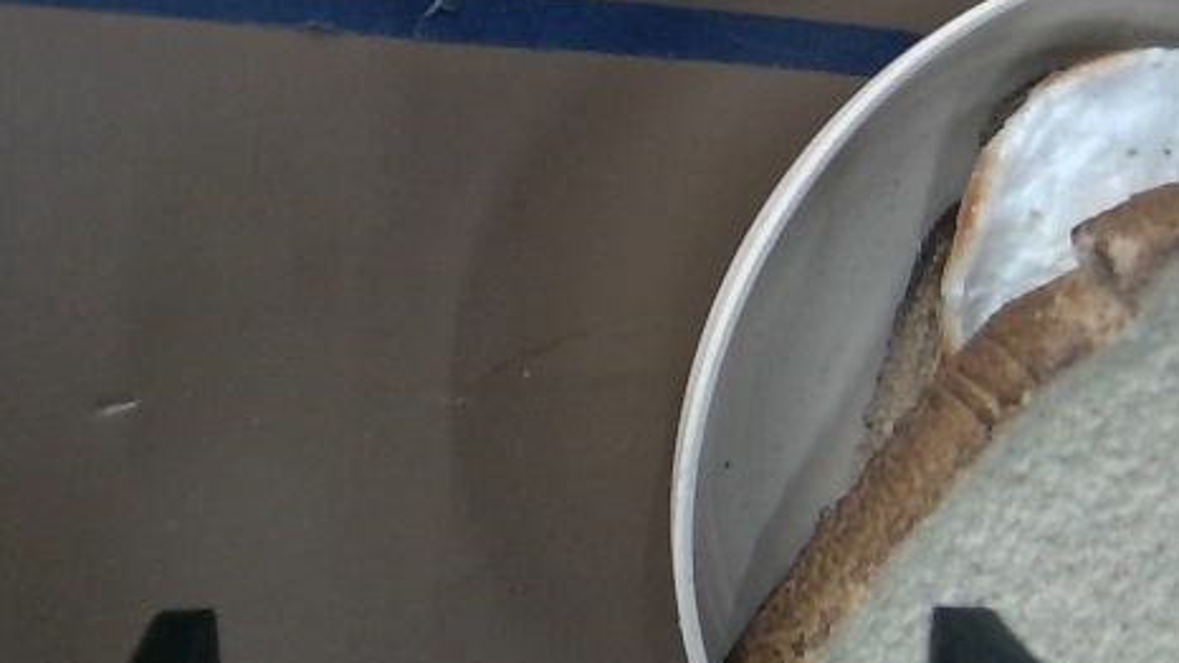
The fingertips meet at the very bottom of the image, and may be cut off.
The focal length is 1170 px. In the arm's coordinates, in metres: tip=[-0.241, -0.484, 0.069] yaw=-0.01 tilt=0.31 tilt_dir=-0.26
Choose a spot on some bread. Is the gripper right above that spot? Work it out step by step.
Bread: pixel (1101, 545)
Where the gripper would land: (435, 459)
Gap right in the image ≈ 0.124 m
Gap up in the image ≈ -0.022 m
Image right, in the arm's axes = (cos(yaw), sin(yaw)) = (cos(-0.01), sin(-0.01)) = (1.000, -0.010)
Image up, in the arm's axes = (-sin(yaw), cos(yaw)) = (0.010, 1.000)
Move = gap right × image right + gap up × image up = 0.124 × (1.000, -0.010) + (-0.022) × (0.010, 1.000) = (0.124, -0.023) m
Target = tip + move = (-0.241, -0.484) + (0.124, -0.023) = (-0.117, -0.507) m
Length of the move = √(0.124² + (-0.023)²) = 0.126 m
Lined up (within 0.02 m)? 0.126 ≥ 0.02, so no
